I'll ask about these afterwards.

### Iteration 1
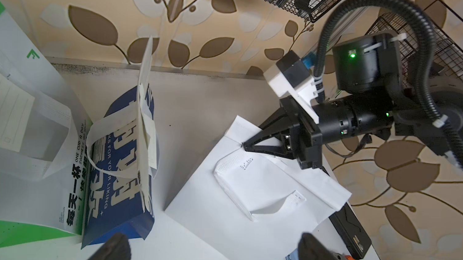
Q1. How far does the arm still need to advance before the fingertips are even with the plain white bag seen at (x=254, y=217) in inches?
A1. 6.8 inches.


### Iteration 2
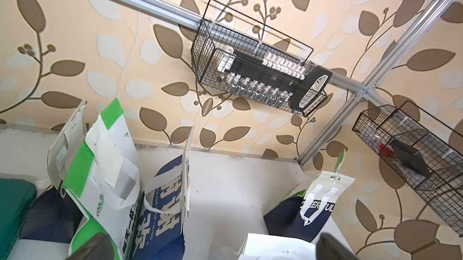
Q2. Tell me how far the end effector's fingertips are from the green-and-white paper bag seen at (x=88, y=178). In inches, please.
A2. 11.5 inches.


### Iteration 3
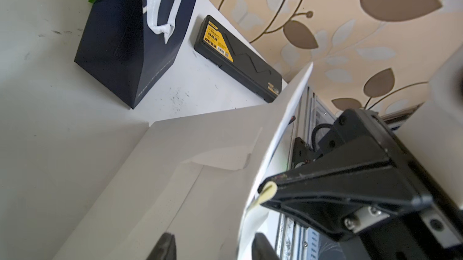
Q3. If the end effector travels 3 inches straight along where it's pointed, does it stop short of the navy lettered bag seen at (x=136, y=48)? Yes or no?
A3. Yes.

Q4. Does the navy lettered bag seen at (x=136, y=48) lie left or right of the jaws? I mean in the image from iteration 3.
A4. Left.

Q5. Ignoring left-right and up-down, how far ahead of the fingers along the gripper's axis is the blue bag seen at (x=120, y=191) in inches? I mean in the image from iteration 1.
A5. 5.7 inches.

